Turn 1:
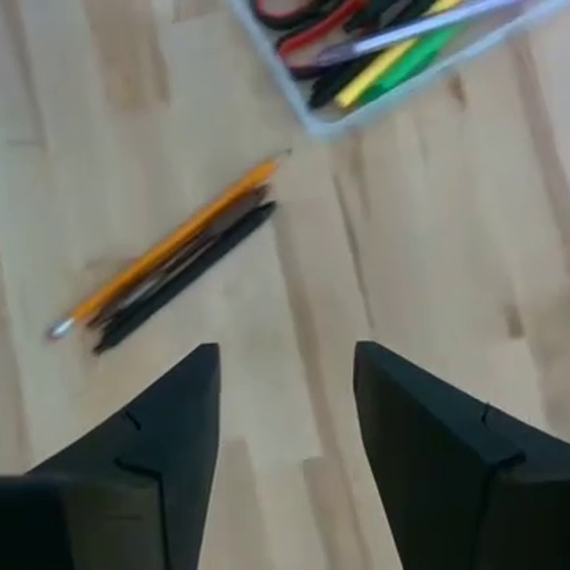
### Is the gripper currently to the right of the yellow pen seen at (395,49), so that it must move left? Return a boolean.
False

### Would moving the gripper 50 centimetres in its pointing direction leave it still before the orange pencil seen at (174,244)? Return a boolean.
False

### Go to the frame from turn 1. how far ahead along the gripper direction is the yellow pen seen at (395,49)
~24.0 centimetres.

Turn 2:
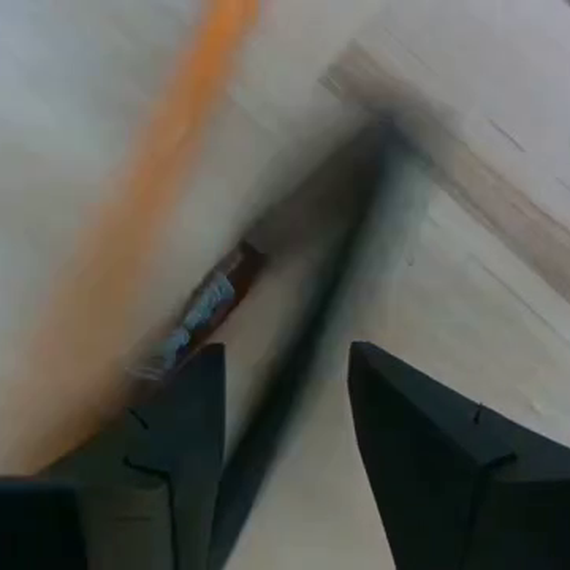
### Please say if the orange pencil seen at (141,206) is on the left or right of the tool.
Left.

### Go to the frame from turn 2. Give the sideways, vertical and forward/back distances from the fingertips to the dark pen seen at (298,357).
Right 0.0 centimetres, up 0.1 centimetres, forward 0.5 centimetres.

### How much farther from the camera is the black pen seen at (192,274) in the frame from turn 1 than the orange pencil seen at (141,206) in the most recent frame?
20.6 centimetres.

